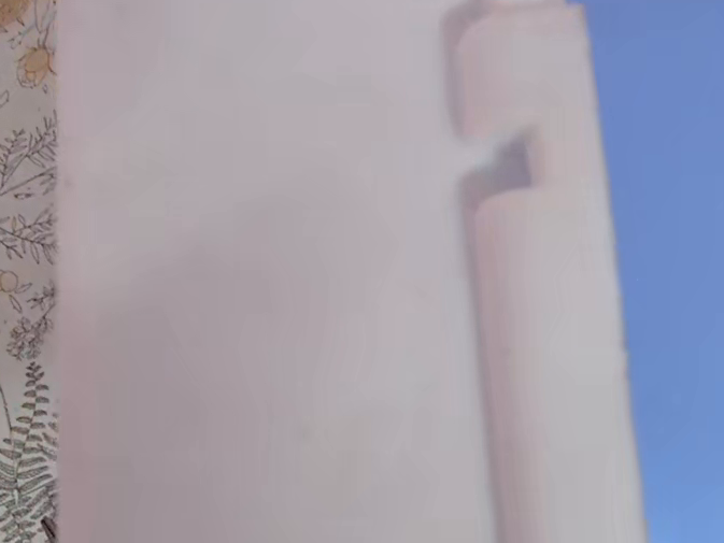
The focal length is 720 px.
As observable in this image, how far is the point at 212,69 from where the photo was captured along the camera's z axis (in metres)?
0.09

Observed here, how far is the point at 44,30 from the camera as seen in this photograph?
35.2cm

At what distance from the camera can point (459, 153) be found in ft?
0.28

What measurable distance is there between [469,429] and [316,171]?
3.3 centimetres

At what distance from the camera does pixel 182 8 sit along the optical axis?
91 mm

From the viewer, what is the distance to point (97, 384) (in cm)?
8.1

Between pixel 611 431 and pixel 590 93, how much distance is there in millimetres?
36

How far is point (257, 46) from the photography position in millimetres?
89

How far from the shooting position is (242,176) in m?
0.09

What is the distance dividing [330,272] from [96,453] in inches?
1.27

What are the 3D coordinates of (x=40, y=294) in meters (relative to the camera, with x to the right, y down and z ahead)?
(-0.148, 0.010, 0.325)

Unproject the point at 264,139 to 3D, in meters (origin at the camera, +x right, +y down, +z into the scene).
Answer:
(-0.012, -0.015, 0.086)

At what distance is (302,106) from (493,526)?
50mm

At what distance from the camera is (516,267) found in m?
0.08

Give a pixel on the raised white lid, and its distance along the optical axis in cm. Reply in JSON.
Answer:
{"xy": [288, 295], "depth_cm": 8.2}
